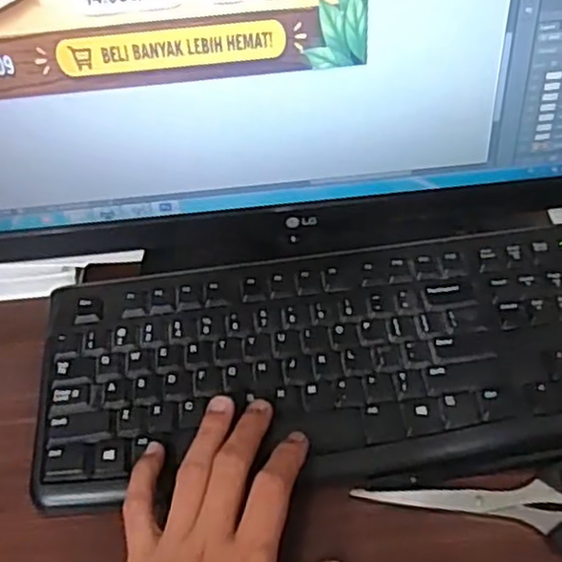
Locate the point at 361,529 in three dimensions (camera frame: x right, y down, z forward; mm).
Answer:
(44, 136, 426)

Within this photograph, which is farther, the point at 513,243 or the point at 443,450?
the point at 513,243

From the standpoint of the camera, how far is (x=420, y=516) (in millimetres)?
426

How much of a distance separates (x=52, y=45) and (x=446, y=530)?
0.341 meters

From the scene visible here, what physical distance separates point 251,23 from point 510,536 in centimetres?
31.3

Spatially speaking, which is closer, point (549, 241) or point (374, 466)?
point (374, 466)

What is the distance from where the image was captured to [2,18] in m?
0.356

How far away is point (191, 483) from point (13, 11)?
26.5 cm

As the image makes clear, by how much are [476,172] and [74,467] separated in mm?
306

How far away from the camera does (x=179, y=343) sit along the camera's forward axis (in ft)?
1.582

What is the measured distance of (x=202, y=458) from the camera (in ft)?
1.321

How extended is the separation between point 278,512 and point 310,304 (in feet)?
0.496

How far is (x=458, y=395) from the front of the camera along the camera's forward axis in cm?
45.5

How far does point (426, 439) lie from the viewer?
44.4cm

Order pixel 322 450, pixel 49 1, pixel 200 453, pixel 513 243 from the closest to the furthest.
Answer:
pixel 49 1 → pixel 200 453 → pixel 322 450 → pixel 513 243

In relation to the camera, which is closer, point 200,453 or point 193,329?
point 200,453

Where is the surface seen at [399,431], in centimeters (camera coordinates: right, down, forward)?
(7.0, 8.7, 44.6)

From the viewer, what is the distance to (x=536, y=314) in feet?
1.597

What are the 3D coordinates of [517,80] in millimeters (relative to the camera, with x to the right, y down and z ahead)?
(139, -118, 409)

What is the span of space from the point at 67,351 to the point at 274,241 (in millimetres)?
178

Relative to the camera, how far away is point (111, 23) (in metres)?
0.363

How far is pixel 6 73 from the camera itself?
37.9cm

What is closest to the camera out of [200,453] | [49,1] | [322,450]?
[49,1]
